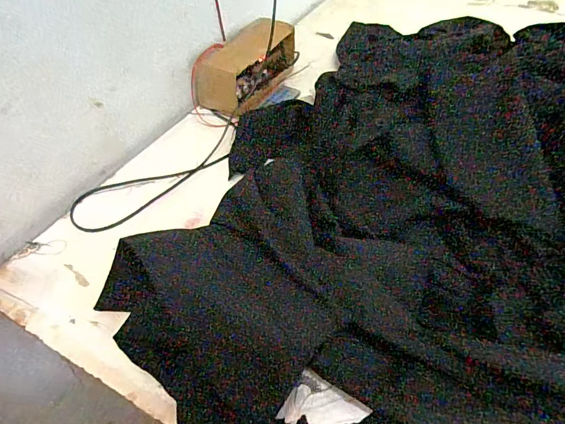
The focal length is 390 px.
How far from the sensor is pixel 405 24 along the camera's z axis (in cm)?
80.1

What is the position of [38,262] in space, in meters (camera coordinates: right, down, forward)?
(-0.264, 0.055, 0.423)

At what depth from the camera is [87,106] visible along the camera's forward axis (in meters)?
0.462

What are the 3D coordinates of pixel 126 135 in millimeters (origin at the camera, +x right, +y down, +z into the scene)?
(-209, -103, 522)

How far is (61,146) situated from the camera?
1.465 feet

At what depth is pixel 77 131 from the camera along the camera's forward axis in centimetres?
46.0

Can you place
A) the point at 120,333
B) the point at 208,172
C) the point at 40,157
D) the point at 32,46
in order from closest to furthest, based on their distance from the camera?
the point at 120,333, the point at 32,46, the point at 40,157, the point at 208,172

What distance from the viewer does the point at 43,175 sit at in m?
0.436

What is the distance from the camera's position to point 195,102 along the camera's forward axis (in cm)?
58.1

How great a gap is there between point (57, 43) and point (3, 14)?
6.0cm

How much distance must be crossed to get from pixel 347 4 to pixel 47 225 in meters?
0.746

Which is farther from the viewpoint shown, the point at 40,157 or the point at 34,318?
the point at 40,157

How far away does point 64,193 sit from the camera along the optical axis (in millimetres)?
468

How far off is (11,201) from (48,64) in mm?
147

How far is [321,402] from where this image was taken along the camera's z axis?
26.5 cm

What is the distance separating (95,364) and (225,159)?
0.943 feet

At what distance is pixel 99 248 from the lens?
441 mm

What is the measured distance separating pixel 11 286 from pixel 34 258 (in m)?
0.036

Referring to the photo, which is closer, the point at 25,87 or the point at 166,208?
the point at 25,87

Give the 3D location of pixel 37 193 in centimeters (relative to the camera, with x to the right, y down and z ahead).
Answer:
(-27.3, -2.0, 43.6)

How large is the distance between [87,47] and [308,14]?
522mm

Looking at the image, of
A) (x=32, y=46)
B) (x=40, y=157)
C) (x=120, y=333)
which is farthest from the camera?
(x=40, y=157)

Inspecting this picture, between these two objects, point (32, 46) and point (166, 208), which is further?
point (166, 208)
